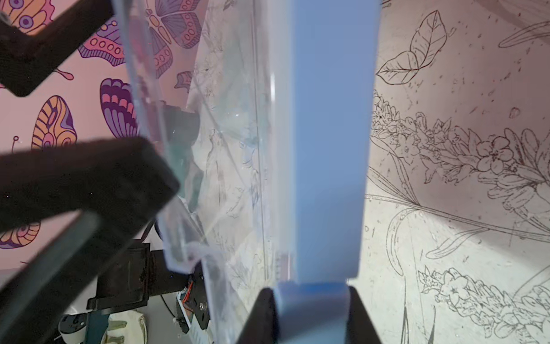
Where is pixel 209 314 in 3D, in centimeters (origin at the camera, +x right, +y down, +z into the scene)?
(-9.1, 18.7, 48.0)

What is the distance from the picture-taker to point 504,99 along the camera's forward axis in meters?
0.173

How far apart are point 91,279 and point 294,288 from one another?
0.041 metres

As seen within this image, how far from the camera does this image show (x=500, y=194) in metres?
0.175

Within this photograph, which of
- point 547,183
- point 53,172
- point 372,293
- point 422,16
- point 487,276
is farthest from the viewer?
point 372,293

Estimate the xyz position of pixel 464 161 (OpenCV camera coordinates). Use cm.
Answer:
(12.8, -0.7, 19.3)

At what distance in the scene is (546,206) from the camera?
0.157m

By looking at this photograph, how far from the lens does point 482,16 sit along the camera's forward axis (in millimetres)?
184

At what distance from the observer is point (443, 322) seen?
204mm

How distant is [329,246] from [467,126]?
176 millimetres

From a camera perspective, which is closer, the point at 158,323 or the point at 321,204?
the point at 321,204

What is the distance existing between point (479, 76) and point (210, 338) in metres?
0.454

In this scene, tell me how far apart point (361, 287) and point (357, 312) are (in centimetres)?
19.2

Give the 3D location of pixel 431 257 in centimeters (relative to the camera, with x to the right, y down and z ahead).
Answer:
(11.0, 5.5, 21.2)

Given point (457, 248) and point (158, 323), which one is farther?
point (158, 323)

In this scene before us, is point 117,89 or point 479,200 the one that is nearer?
point 479,200

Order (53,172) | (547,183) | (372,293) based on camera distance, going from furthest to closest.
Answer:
1. (372,293)
2. (547,183)
3. (53,172)

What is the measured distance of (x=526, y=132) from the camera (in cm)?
16.4

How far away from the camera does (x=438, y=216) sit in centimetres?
20.8

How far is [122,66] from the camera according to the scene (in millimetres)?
684

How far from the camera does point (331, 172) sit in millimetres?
60

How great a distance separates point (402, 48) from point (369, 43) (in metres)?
0.221

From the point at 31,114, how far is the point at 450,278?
2.484ft
